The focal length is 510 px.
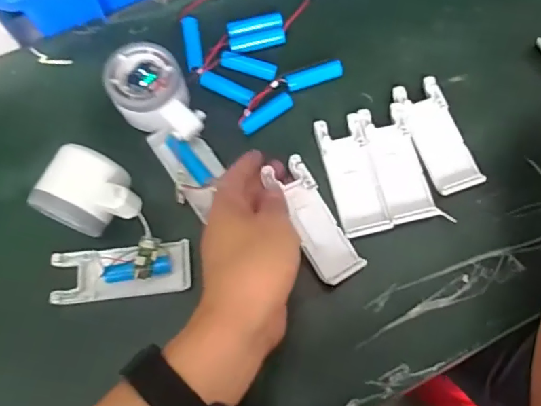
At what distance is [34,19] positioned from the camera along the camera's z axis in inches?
17.48

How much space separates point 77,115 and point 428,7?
336mm

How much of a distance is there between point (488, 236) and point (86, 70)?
377 millimetres

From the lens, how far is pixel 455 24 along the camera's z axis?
0.469 meters

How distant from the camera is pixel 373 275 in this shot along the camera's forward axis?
40.4 cm

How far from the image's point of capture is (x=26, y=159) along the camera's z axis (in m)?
0.454

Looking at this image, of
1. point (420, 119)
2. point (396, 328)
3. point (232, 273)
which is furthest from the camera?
point (420, 119)

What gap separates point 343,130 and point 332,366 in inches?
7.60

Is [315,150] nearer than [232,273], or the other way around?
[232,273]

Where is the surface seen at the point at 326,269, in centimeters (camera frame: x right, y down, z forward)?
(4.3, 5.0, 38.9)

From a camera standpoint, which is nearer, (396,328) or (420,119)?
(396,328)

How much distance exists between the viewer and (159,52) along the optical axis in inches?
16.58

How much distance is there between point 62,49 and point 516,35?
413 millimetres

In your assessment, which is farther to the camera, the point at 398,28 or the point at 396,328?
the point at 398,28

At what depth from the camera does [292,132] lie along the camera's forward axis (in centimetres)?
44.8

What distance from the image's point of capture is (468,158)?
0.426 meters

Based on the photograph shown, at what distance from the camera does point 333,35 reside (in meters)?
0.467

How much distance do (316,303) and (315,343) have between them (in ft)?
0.101

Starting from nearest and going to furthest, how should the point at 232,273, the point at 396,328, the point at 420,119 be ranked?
1. the point at 232,273
2. the point at 396,328
3. the point at 420,119

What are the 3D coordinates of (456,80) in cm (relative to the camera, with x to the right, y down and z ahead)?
(16.8, -11.0, 45.5)

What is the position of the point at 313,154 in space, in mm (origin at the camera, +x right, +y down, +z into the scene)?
(37, -41, 432)

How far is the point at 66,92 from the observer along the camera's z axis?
46.8 centimetres

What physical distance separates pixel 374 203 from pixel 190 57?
208 millimetres
